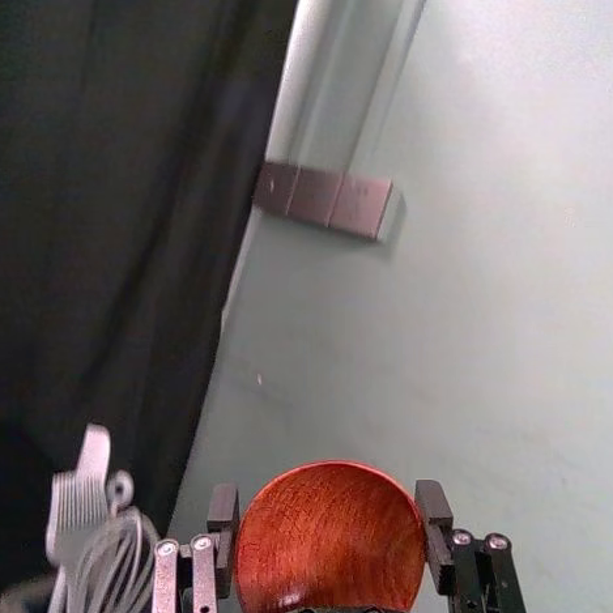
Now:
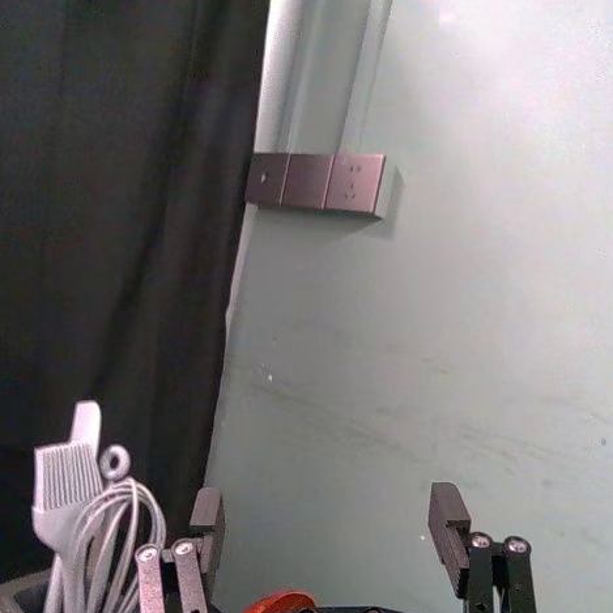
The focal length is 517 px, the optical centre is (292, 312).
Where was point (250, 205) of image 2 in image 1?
[256, 209]
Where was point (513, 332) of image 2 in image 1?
[493, 369]
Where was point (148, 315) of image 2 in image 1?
[146, 307]
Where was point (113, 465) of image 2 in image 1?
[118, 491]
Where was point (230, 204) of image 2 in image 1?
[237, 207]
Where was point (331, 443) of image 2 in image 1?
[311, 449]
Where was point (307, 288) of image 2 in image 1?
[304, 298]
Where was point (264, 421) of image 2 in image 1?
[249, 420]
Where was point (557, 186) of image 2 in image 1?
[552, 236]
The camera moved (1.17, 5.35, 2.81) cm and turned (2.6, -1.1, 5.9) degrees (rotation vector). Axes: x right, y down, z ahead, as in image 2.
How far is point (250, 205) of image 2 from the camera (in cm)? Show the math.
Same point in image 1: (256, 209)
Lens distortion: small
With the camera's turn undone = (256, 209) rotated by (-2.6, 1.1, -5.9) degrees = (257, 237)
Parallax in y = 237 - 205 = 32 px
Pixels from centre = 237 - 312 = -75 px
Depth = (focal length × move down - pixels from centre × move ahead) / parallax = (517 × 5.35 - (-75) × 2.81) / 32 = (2765.95 - (-210.75)) / 32 = 2976.7 / 32 = 93.0 cm
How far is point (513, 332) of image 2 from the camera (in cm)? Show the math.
Same point in image 1: (493, 369)
Lens distortion: small
With the camera's turn undone = (493, 369) rotated by (-2.6, 1.1, -5.9) degrees = (512, 372)
Parallax in y = 372 - 332 = 40 px
Pixels from centre = 372 - 312 = 60 px
Depth = (focal length × move down - pixels from centre × move ahead) / parallax = (517 × 5.35 - 60 × 2.81) / 40 = (2765.95 - 168.6) / 40 = 2597.35 / 40 = 64.9 cm
